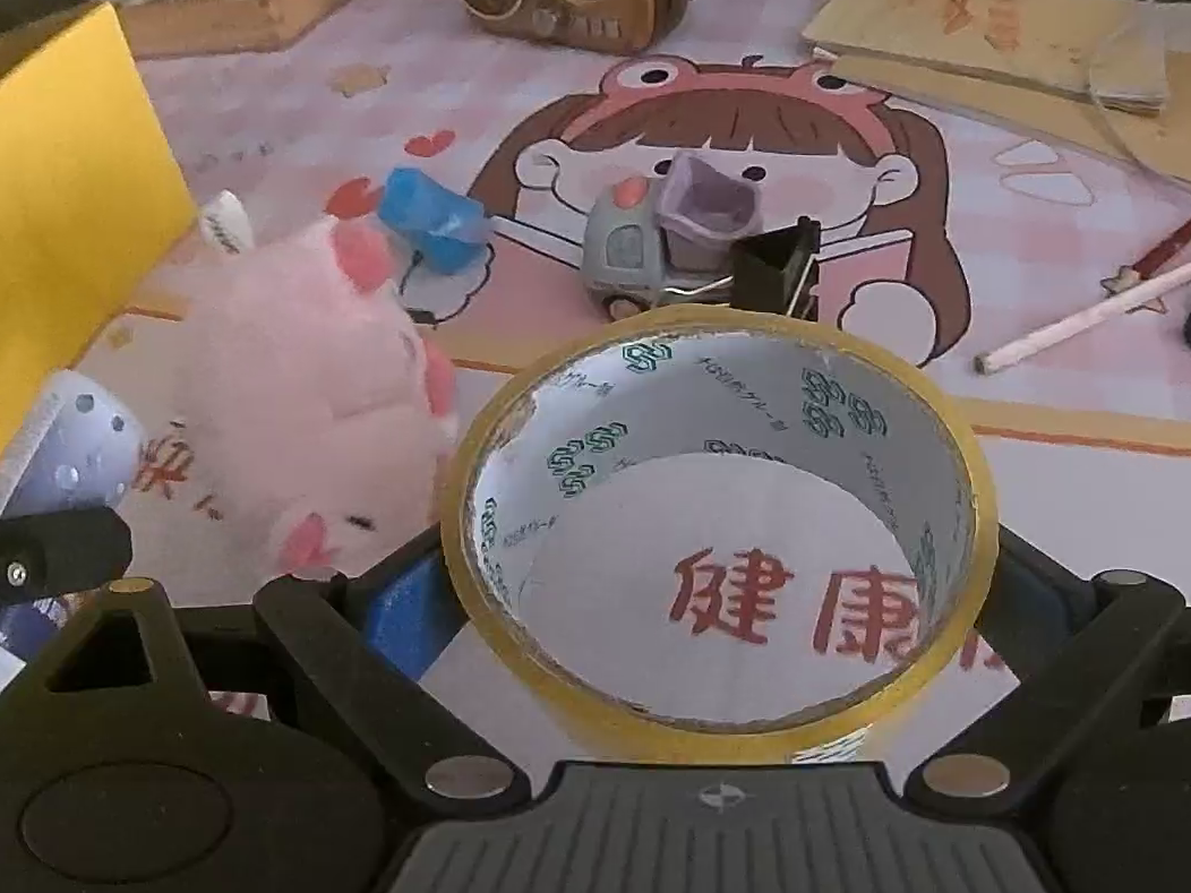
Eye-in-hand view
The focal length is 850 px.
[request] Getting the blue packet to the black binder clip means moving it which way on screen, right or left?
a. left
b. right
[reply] b
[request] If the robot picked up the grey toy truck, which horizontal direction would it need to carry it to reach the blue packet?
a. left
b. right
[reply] a
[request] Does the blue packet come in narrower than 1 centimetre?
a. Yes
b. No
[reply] b
